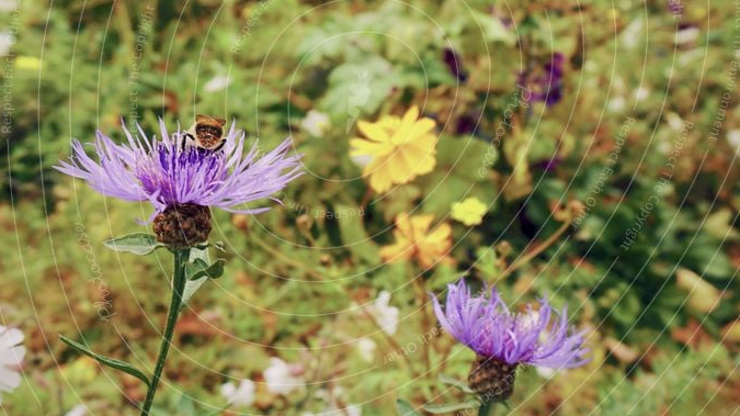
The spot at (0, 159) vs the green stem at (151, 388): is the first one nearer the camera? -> nope
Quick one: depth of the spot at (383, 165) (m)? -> 0.379 m
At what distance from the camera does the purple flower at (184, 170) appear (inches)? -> 10.7 in
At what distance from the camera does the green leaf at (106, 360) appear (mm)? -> 256 mm
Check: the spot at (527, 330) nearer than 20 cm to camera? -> nope
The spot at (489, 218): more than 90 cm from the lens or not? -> nope
